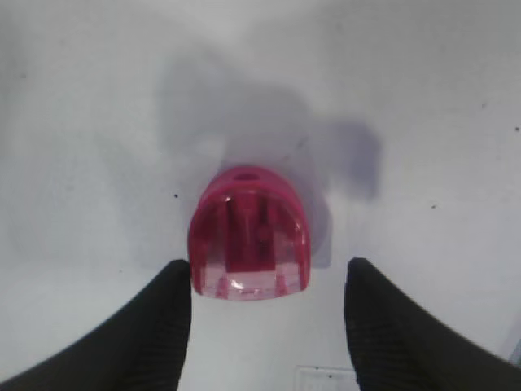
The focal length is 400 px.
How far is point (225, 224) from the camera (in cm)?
11.3
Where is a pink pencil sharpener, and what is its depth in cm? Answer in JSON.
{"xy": [248, 235], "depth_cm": 11.5}
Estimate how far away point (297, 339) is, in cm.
14.6
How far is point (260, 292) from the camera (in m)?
0.12
